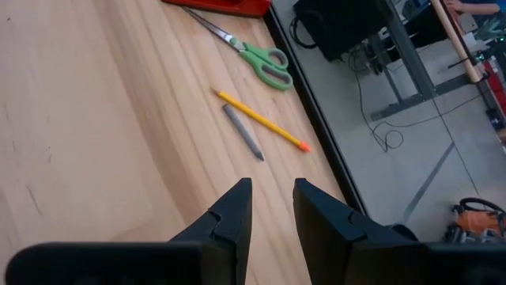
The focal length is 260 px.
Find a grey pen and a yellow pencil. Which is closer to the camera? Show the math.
Grey pen: pixel (227, 108), depth: about 33.4 cm
Yellow pencil: pixel (303, 146), depth: about 40.0 cm
Depths: 33.4 < 40.0
Answer: grey pen
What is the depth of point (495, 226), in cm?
258.0
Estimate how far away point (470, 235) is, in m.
2.58
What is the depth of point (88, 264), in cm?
3.5
